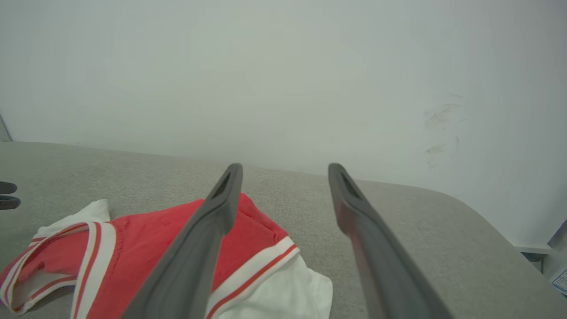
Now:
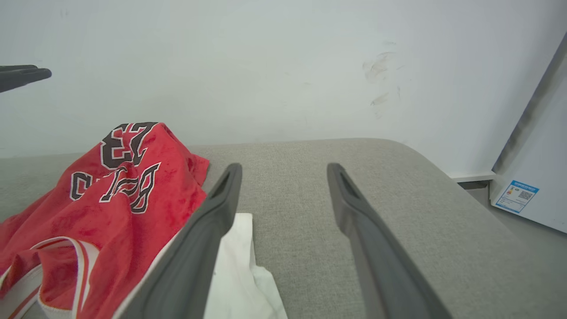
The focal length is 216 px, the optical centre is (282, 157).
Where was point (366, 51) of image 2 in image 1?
[429, 100]
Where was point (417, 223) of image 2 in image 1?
[492, 298]
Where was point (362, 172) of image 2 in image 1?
[425, 226]
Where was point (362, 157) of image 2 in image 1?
[422, 209]
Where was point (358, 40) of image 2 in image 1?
[423, 88]
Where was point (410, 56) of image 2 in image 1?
[475, 111]
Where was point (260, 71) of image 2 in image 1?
[320, 104]
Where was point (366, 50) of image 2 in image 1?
[429, 99]
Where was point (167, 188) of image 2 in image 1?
hidden
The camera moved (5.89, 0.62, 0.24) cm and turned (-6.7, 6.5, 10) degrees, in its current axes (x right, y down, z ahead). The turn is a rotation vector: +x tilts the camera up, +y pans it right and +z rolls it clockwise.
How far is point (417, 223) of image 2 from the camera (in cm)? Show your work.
Same point in image 1: (492, 298)
Lens distortion: too large to triangulate
Estimated depth ≈ 25.3 cm
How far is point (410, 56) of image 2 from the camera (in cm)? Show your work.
Same point in image 1: (475, 111)
Lens distortion: too large to triangulate
Estimated depth ≈ 55.1 cm
